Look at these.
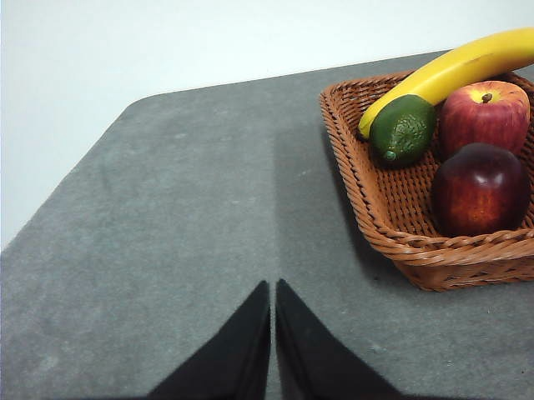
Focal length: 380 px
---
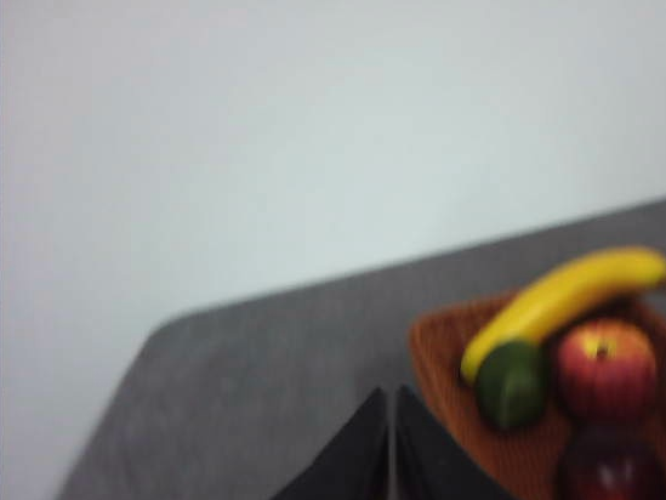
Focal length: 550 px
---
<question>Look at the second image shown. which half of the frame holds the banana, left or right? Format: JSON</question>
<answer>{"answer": "right"}</answer>
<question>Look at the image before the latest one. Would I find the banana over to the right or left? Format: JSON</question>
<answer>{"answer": "right"}</answer>
